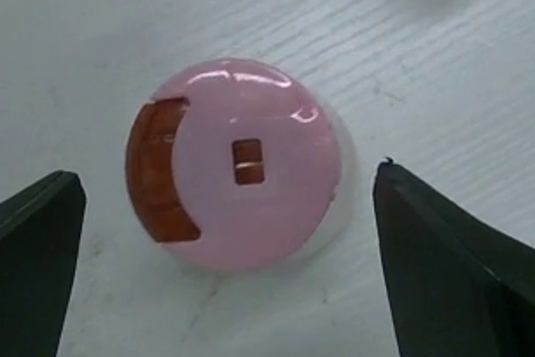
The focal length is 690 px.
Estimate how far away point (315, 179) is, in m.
0.148
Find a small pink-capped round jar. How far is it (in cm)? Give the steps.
Location: (243, 161)
Edges: (126, 165), (347, 165)
Size in pixels = 347 - 126 = 221 px
True size ≈ 4.9 cm
Distance from the camera = focal length × true size / size in pixels = 690 × 4.9 / 221 = 15.3 cm
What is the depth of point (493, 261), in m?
0.089
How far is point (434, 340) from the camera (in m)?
0.101
